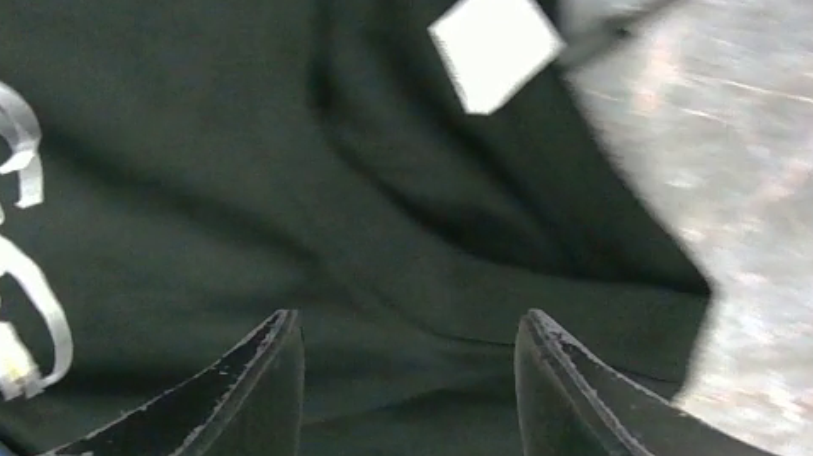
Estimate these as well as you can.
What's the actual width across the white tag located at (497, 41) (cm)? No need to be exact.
To grasp the white tag located at (497, 41), the gripper must open about 3 cm.
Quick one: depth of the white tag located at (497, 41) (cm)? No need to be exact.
The distance between the lens and the white tag located at (497, 41) is 21 cm.
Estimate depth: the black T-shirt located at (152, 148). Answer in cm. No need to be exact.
In camera coordinates, the black T-shirt located at (152, 148) has a depth of 23 cm.
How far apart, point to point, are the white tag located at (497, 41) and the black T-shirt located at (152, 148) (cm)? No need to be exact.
The distance from the white tag located at (497, 41) to the black T-shirt located at (152, 148) is 11 cm.
